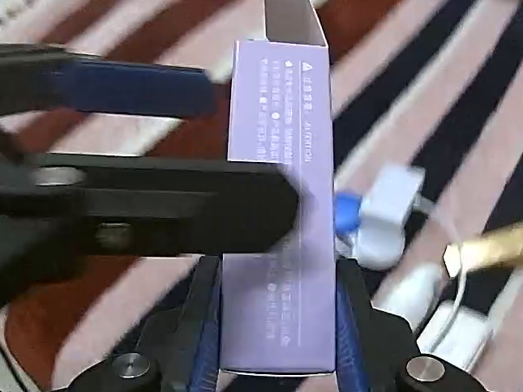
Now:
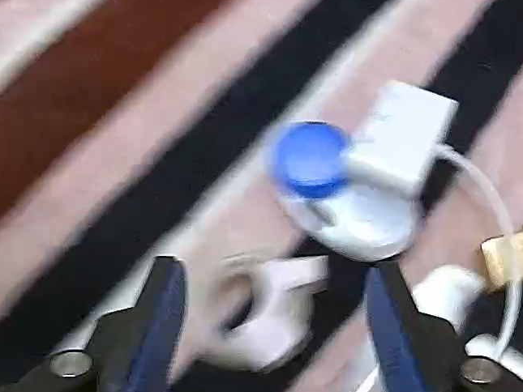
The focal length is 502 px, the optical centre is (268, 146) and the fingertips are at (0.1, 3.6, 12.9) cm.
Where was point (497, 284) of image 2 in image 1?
[452, 276]
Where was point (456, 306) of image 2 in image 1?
[426, 290]
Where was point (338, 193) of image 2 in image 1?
[357, 229]
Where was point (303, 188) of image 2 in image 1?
[337, 230]
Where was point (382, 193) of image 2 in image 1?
[383, 228]
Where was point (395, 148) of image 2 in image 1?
[390, 201]
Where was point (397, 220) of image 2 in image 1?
[393, 243]
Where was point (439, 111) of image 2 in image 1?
[414, 178]
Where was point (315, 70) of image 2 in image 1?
[339, 163]
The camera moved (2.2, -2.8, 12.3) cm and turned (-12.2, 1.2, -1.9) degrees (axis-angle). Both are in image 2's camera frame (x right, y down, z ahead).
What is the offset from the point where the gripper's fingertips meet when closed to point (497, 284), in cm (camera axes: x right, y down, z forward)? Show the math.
Match in image 1: (452, 276)
Lens distortion: noticeable, but triangulation still works here
Without the rotation = (452, 276) rotated by (12.2, -1.2, 1.9) degrees = (432, 171)
Parallax in y = 171 - 284 = -113 px
Pixels from centre = 171 - 146 = 25 px
Depth = (focal length * move down - pixels from centre * move ahead) / parallax = (502 * (-2.8) - 25 * 12.3) / (-113) = (-1405.6 - 307.5) / (-113) = -1713.1 / (-113) = 15.2 cm
Right of the camera: about 7.7 cm
Down from the camera: about 4.7 cm
Offset = (right, down, depth) - fingertips = (7.7, 4.7, 15.2) - (0.1, 3.6, 12.9) = (7.6, 1.1, 2.3) cm
Is that point where the fingertips would close? no
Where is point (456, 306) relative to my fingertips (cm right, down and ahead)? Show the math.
Match in image 1: (426, 290)
Lens distortion: noticeable, but triangulation still works here
Without the rotation = (426, 290) rotated by (12.2, -1.2, 1.9) degrees = (406, 184)
Parallax in y = 184 - 306 = -122 px
Pixels from centre = 184 - 146 = 38 px
Depth = (focal length * move down - pixels from centre * move ahead) / parallax = (502 * (-2.8) - 38 * 12.3) / (-122) = (-1405.6 - 467.4) / (-122) = -1873 / (-122) = 15.4 cm
Right of the camera: about 6.3 cm
Down from the camera: about 5.4 cm
Offset = (right, down, depth) - fingertips = (6.3, 5.4, 15.4) - (0.1, 3.6, 12.9) = (6.2, 1.8, 2.5) cm
Is that point where the fingertips would close? no
